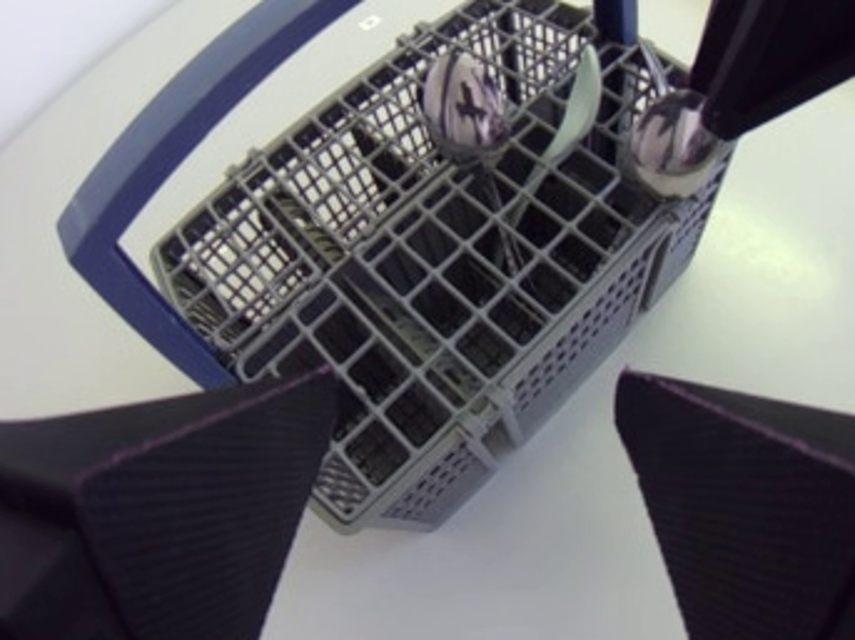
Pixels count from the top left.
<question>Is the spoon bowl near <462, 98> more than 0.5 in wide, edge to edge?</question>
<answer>yes</answer>
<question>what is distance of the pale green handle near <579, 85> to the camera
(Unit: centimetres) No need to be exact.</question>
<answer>Depth: 19 cm.</answer>
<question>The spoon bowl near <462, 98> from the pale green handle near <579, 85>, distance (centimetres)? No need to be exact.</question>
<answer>It's about 4 cm.</answer>
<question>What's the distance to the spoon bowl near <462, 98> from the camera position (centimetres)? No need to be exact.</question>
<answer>Approximately 19 cm.</answer>
